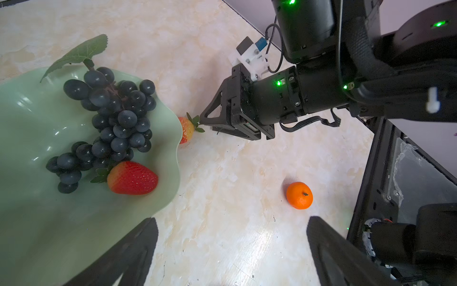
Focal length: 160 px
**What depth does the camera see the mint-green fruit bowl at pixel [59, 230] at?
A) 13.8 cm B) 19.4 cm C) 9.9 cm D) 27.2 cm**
B

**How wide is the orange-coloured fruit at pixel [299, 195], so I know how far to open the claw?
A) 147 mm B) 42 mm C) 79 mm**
B

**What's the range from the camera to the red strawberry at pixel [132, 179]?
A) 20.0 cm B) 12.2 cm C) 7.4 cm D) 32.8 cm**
A

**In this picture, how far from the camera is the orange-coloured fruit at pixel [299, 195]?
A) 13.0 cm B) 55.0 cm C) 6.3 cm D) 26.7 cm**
D

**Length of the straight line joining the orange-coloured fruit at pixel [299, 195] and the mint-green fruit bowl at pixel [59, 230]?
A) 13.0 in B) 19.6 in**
A

